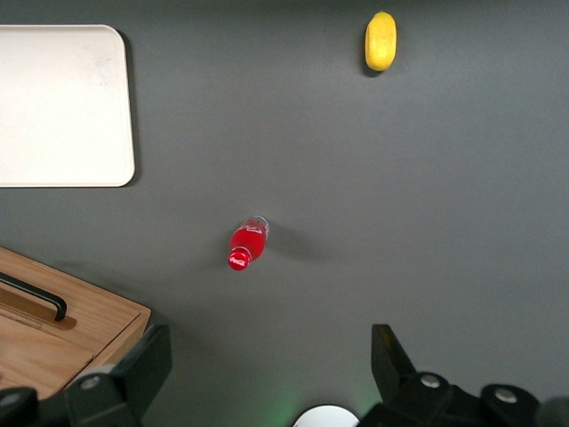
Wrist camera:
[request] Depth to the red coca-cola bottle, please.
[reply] ~48.2 cm
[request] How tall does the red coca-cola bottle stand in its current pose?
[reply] ~20.7 cm
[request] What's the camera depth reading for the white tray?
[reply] ~60.2 cm
